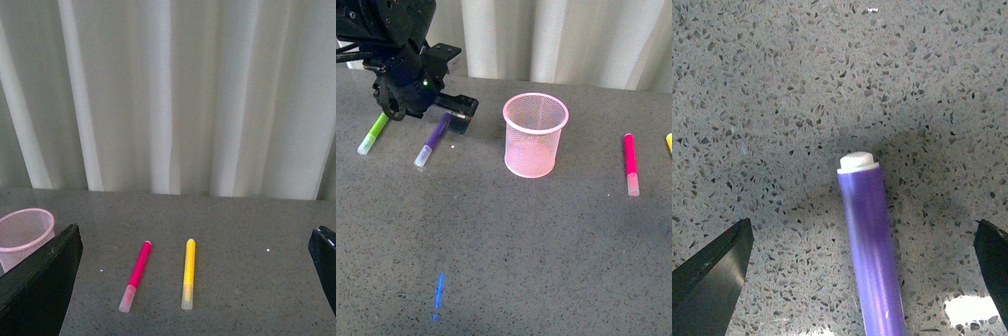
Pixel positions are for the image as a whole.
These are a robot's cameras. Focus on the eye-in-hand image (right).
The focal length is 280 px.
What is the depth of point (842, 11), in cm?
10.6
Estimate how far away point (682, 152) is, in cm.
11.4
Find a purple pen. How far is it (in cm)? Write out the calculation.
Position in the image: (870, 245)
Opposite edges: (851, 249), (893, 241)
Size in pixels = sqrt((893 - 851)**2 + (249 - 241)**2) = 43 px
True size ~ 1.5 cm
Distance from the camera = focal length * true size / size in pixels = 280 * 1.5 / 43 = 9.8 cm
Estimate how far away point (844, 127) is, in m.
0.109
